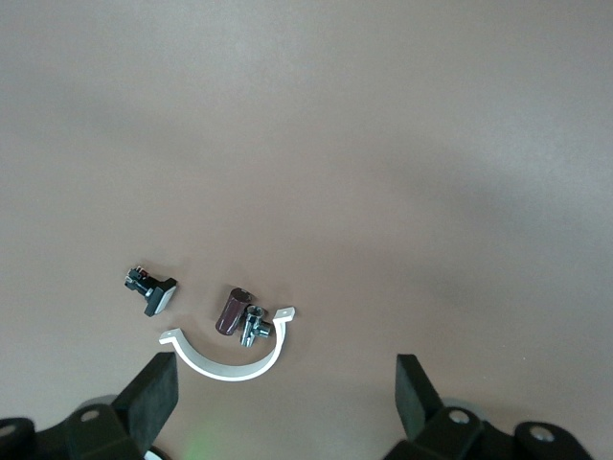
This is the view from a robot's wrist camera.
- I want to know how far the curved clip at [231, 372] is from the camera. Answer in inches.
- ~21.5 in.
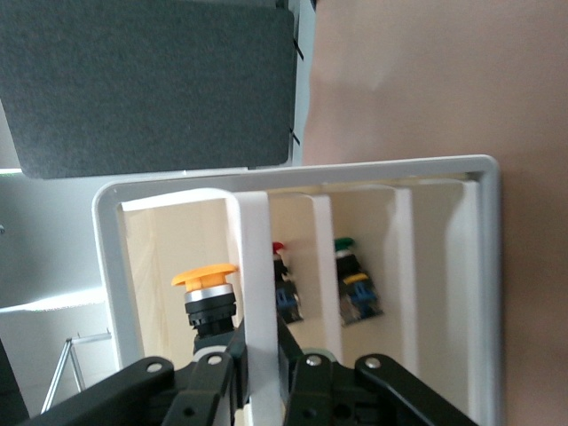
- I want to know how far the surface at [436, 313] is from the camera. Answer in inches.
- ~12.7 in.
